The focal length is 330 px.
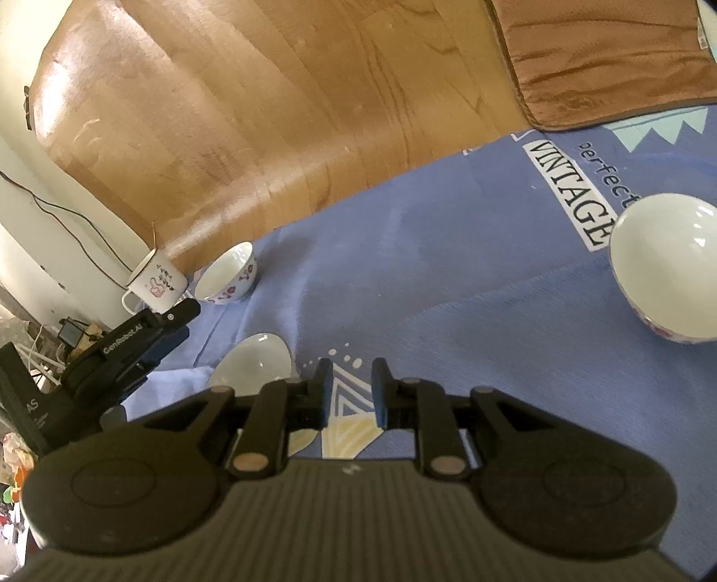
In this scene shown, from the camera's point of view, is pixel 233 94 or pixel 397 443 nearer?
pixel 397 443

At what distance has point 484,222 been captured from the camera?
0.247m

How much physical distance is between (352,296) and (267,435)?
0.212 m

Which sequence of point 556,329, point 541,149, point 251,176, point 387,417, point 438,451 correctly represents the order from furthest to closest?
point 251,176, point 541,149, point 556,329, point 387,417, point 438,451

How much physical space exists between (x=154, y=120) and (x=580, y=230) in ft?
1.845

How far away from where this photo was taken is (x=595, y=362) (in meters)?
0.132

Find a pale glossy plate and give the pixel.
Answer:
(253, 363)

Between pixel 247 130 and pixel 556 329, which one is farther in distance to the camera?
pixel 247 130

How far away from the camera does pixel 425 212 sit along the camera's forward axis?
0.297 meters

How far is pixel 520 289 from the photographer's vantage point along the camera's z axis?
182 millimetres

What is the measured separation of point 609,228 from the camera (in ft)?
0.564

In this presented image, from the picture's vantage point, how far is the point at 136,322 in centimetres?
19.3

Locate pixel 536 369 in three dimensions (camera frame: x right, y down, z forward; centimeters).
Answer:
(9.7, 4.3, 15.0)

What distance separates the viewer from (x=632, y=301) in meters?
0.106

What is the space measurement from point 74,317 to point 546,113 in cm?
96.4

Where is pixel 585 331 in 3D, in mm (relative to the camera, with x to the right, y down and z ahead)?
(126, 24, 145)

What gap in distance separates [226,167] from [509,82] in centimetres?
42.8

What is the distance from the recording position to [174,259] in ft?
1.963
